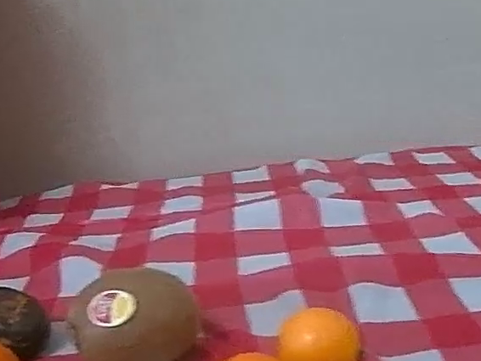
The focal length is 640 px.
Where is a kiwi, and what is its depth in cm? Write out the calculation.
Position in the image: (132, 322)
Edges: (78, 346), (191, 294)
Apparent span = sqrt((191 - 78)**2 + (346 - 294)**2) = 124 px
Real span ~ 5.3 cm
Depth = focal length * real span / apparent span = 640 * 5.3 / 124 = 27.4 cm
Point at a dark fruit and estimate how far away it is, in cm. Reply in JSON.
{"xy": [9, 318], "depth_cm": 28.9}
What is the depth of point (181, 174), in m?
0.572
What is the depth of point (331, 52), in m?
0.534
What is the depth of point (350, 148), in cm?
56.9
